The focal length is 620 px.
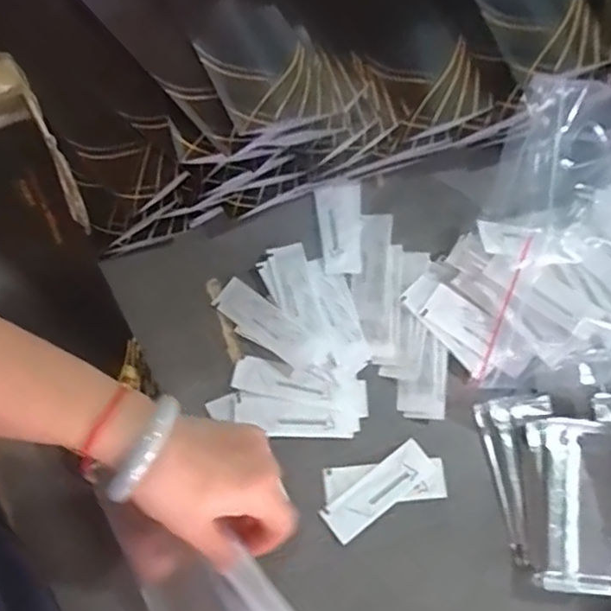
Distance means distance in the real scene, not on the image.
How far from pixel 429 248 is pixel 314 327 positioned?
122mm

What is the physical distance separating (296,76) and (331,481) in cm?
29.9

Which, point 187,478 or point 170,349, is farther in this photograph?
point 170,349

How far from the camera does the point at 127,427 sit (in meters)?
0.323

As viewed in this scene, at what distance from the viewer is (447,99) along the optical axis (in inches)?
20.92

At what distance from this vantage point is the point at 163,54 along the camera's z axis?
488mm

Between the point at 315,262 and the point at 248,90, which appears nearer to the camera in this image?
the point at 248,90

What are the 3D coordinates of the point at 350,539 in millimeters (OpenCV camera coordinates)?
(33, 176, 452)

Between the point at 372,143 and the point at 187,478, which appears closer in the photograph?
the point at 187,478

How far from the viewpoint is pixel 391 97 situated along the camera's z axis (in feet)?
1.730

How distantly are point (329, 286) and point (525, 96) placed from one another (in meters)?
0.203

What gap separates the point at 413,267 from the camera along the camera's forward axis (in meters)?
0.523

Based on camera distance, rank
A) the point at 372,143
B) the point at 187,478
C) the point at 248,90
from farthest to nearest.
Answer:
the point at 372,143
the point at 248,90
the point at 187,478

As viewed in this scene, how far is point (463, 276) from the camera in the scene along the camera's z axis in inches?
20.30

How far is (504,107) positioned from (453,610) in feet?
1.270

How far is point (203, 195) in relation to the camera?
0.482 meters

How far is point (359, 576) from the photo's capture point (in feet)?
1.470

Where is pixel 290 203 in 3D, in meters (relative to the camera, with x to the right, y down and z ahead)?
(-0.014, -0.082, 0.526)

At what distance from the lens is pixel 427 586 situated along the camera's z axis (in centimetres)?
45.2

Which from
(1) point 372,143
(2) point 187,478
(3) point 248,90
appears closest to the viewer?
(2) point 187,478

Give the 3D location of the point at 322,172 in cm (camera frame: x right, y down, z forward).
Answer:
(1.1, -10.3, 51.5)

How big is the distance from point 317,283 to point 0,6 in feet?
1.258

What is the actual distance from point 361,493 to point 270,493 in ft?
0.444
